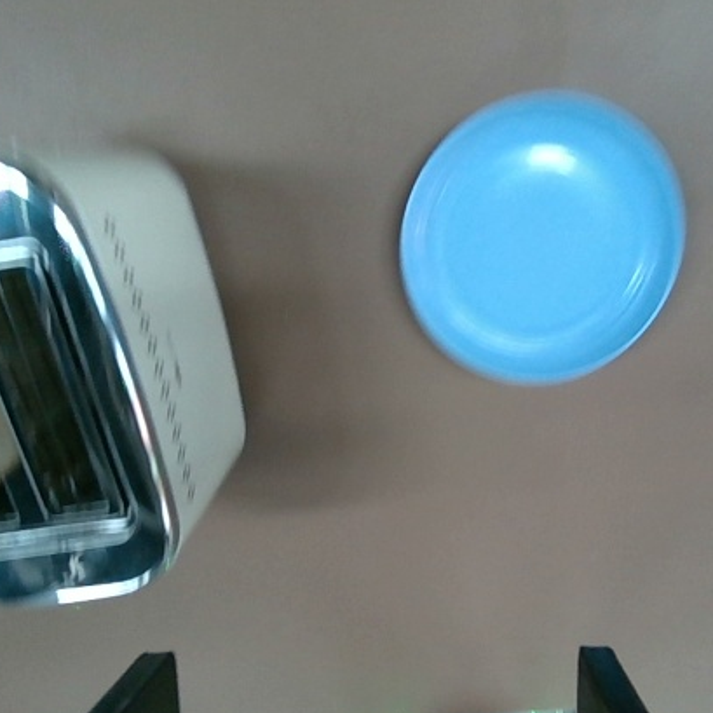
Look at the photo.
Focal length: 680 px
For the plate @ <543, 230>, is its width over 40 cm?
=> no
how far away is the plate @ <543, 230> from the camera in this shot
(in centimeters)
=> around 48.8 cm
